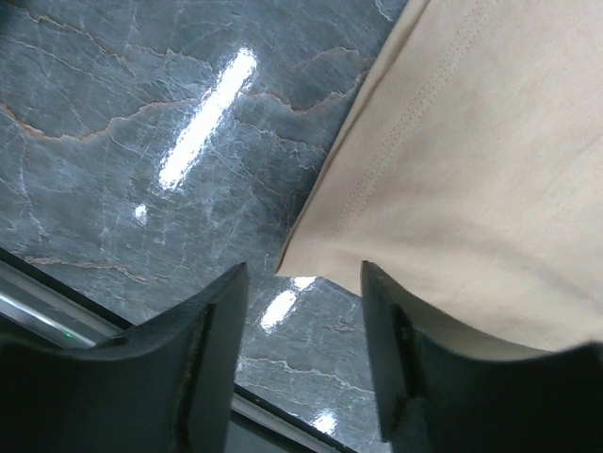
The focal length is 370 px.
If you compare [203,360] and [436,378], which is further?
[203,360]

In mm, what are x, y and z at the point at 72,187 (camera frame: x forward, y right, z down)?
(166, -106, -18)

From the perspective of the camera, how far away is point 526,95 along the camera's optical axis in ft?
0.53

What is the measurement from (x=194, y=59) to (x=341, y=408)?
0.20 m

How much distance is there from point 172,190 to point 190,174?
0.038ft

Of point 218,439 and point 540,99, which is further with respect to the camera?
point 540,99

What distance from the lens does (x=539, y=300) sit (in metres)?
0.20

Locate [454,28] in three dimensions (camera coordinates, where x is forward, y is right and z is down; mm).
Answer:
(151, 61, -82)

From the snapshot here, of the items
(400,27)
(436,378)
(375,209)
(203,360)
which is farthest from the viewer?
(375,209)

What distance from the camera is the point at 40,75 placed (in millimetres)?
151

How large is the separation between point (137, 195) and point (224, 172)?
4.2cm

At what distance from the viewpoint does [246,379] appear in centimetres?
20.5

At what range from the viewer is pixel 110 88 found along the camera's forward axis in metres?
0.15

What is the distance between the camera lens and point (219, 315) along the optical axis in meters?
0.10

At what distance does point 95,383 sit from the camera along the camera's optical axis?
0.04m

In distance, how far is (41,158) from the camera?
6.35 inches

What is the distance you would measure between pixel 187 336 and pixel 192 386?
0.034 ft

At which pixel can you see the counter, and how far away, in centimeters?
[141,142], 16.1 centimeters
